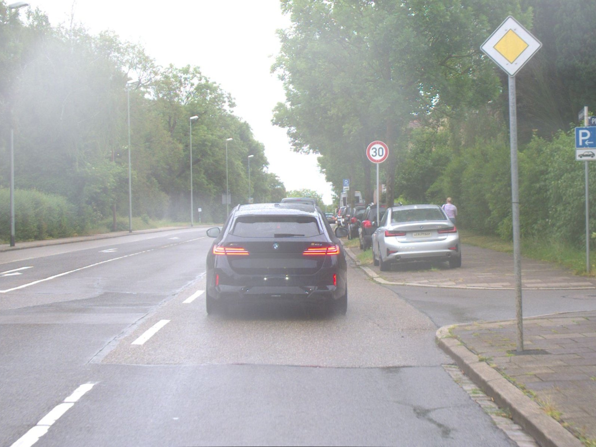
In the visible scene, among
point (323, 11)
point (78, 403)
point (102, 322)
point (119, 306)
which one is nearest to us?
point (78, 403)

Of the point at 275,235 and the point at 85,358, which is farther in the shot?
the point at 275,235

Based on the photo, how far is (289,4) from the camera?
117 feet

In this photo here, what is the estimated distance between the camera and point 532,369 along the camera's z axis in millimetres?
10852

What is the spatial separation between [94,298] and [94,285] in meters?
2.67

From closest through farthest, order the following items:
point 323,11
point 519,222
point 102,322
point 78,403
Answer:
point 78,403 → point 102,322 → point 323,11 → point 519,222

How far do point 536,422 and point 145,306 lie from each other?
10.1 m

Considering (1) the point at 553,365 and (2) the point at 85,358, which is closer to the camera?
(1) the point at 553,365

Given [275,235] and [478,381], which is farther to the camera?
[275,235]

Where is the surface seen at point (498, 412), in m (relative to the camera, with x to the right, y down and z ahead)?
(1.44, 1.34, 9.16)

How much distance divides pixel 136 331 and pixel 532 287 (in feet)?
33.0

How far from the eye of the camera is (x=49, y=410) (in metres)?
8.95

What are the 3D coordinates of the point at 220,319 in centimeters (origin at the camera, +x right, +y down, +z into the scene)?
(-96, 119, 1588)

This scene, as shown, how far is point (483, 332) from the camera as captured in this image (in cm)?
1338

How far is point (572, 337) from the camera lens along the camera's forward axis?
501 inches

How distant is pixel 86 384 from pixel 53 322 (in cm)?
490

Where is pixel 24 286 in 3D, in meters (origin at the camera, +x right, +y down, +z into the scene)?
(-4.59, 1.05, 21.40)

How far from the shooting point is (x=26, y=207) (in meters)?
58.3

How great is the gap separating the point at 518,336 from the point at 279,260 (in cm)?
406

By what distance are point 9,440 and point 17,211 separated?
51.8 metres

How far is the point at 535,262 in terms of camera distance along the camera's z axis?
27.2 metres

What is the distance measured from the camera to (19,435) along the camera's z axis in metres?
8.04

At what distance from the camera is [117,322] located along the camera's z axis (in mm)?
15654
